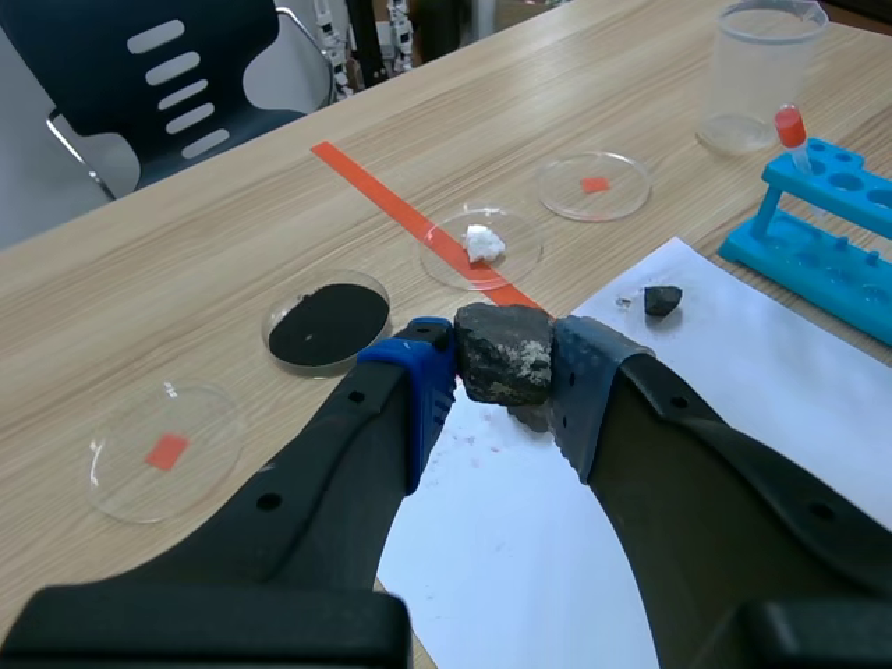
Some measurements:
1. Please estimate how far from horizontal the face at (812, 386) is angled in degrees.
1°.
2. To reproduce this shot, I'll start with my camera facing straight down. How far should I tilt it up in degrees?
41°.
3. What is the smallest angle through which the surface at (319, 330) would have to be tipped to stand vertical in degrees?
87°.
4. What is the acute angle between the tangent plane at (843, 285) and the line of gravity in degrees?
82°.
